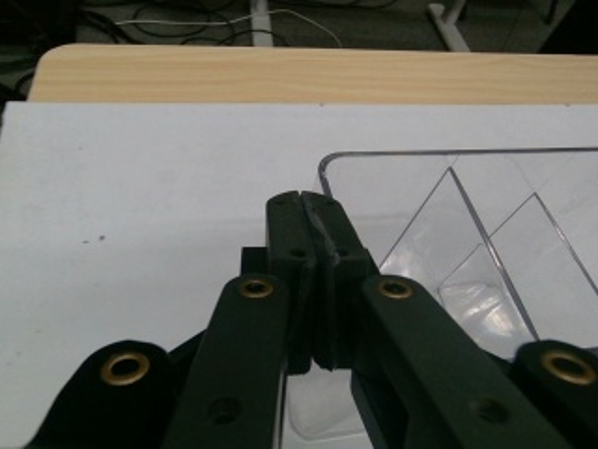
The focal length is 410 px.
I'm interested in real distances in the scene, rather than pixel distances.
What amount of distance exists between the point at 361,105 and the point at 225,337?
259 mm

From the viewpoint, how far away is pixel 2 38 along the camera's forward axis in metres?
1.128

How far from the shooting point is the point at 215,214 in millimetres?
223

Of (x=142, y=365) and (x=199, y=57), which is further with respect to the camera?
(x=199, y=57)

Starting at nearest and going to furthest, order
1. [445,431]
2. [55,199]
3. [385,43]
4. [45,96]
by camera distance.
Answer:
[445,431]
[55,199]
[45,96]
[385,43]

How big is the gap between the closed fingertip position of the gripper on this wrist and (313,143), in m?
0.163

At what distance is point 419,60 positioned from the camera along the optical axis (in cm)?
37.4

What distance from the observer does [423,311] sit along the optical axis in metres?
0.070

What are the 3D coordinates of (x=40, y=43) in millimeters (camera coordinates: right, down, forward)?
(-780, -544, 1165)

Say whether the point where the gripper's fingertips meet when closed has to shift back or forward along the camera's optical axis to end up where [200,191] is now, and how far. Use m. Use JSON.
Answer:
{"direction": "forward", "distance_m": 0.118}

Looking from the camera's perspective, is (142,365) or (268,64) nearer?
(142,365)

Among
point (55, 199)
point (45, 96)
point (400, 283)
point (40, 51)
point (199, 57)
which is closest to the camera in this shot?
point (400, 283)

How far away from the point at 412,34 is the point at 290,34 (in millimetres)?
483

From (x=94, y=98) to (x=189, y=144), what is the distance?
0.324 ft

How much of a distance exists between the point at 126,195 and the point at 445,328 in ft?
0.647

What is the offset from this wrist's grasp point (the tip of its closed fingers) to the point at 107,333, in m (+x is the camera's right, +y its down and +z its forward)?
(-0.089, 0.047, 0.065)

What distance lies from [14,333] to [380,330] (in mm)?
174

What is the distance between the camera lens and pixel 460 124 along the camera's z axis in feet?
0.980

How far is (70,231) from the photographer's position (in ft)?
0.661

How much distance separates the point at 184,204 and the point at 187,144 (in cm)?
4.6

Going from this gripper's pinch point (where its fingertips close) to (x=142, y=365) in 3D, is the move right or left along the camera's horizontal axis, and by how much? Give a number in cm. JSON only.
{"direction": "left", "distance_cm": 2.6}

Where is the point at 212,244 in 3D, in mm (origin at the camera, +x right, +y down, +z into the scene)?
(-46, 10, 212)

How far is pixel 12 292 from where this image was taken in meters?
0.179

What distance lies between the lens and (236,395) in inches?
2.06

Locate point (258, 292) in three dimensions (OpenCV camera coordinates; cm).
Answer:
(-0.7, 1.2, 7.4)

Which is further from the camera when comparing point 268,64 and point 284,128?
point 268,64

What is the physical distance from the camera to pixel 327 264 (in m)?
0.085
